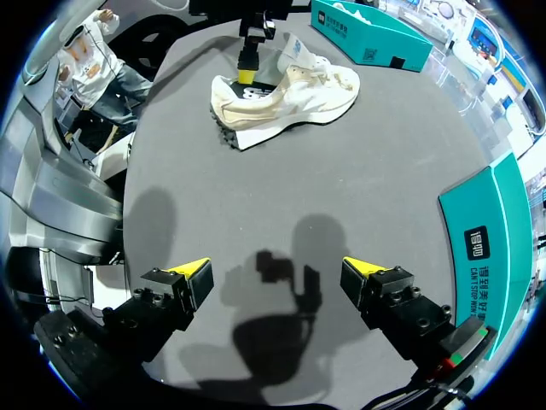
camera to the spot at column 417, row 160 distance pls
Somewhere near 11 in.
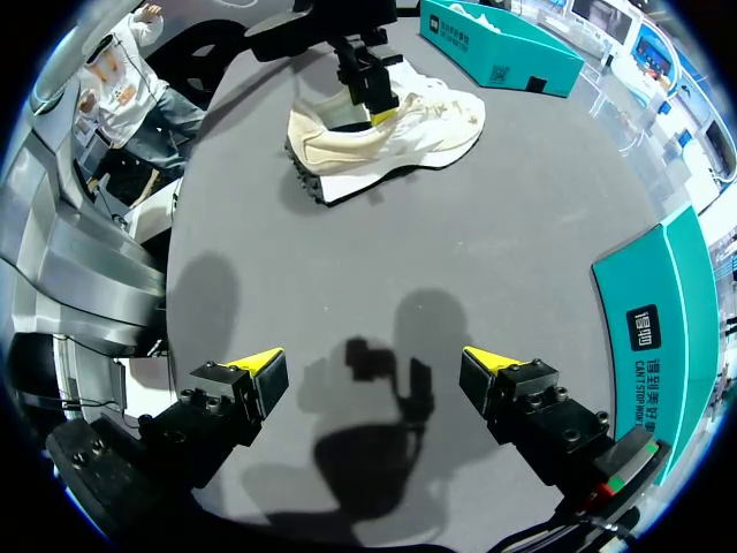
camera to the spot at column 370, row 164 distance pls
Somewhere near 10 in.
